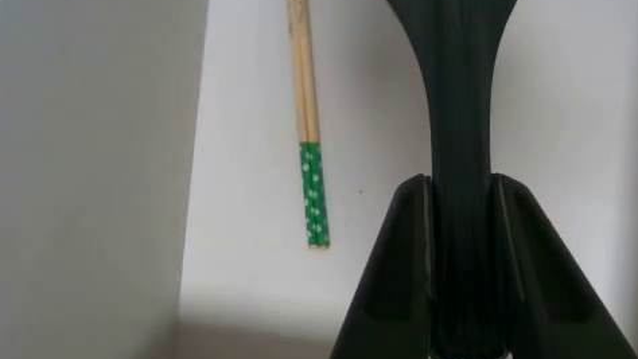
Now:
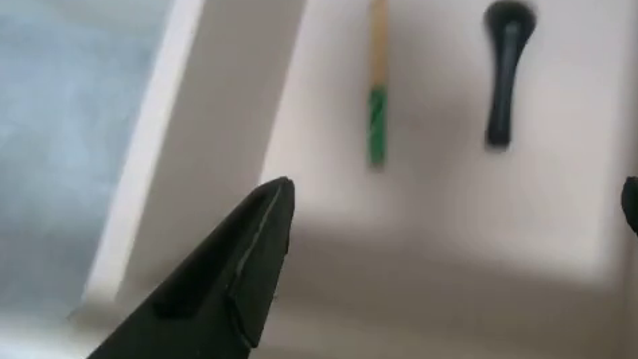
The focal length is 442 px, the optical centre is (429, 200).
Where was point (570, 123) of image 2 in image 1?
[561, 168]
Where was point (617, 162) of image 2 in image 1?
[625, 216]
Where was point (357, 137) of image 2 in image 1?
[292, 207]
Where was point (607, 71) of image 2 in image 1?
[610, 95]
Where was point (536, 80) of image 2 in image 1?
[514, 112]
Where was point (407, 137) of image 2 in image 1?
[354, 202]
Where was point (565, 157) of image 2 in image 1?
[558, 215]
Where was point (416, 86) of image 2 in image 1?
[359, 133]
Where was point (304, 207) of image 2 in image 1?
[238, 301]
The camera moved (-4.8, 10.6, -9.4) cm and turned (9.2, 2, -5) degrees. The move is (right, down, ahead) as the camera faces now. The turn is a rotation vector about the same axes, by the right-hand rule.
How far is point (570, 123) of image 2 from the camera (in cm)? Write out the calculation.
Match in image 1: (561, 168)
Lens distortion: small
With the camera's turn undone = (561, 168) rotated by (-9.2, -2, 5) degrees = (544, 250)
Shift in y = 250 - 123 = 127 px
Pixels from centre = 250 - 200 = 50 px
Depth = (focal length * move down - pixels from centre * move ahead) / shift = (442 * 10.6 - 50 * (-9.4)) / 127 = (4685.2 - (-470)) / 127 = 5155.2 / 127 = 40.6 cm
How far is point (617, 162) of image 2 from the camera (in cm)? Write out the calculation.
Match in image 1: (625, 216)
Lens distortion: small
With the camera's turn undone = (625, 216) rotated by (-9.2, -2, 5) degrees = (606, 304)
Shift in y = 304 - 162 = 142 px
Pixels from centre = 304 - 200 = 104 px
Depth = (focal length * move down - pixels from centre * move ahead) / shift = (442 * 10.6 - 104 * (-9.4)) / 142 = (4685.2 - (-977.6)) / 142 = 5662.8 / 142 = 39.9 cm
